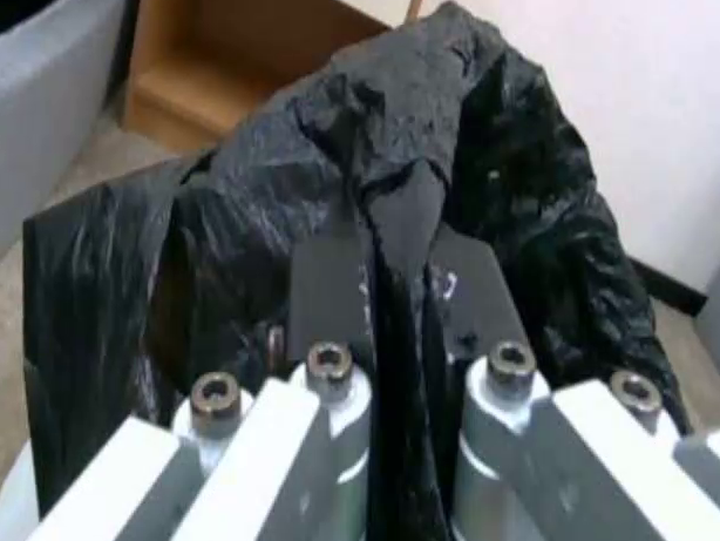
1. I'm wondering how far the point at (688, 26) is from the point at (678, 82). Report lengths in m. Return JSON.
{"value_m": 0.084}
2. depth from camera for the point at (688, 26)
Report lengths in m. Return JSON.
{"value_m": 1.128}
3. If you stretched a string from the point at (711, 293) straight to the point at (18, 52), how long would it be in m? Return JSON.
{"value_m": 1.373}
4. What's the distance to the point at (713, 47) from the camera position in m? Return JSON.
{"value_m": 1.140}
